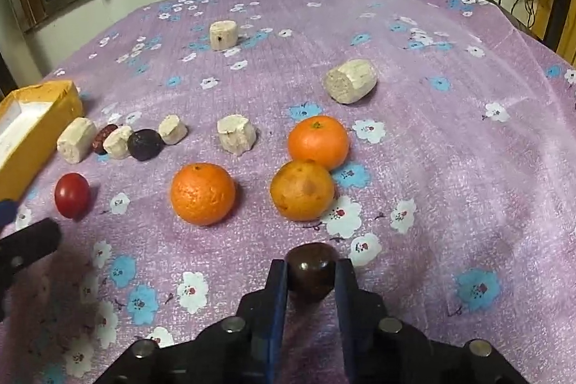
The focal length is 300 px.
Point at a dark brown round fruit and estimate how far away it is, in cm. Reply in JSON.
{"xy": [311, 270], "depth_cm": 11.6}
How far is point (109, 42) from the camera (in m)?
0.412
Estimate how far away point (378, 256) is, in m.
0.136
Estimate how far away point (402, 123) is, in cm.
18.7
